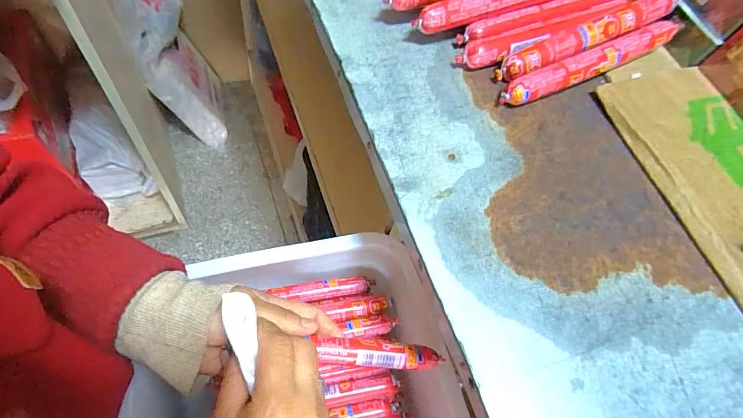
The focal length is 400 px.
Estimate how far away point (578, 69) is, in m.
0.300
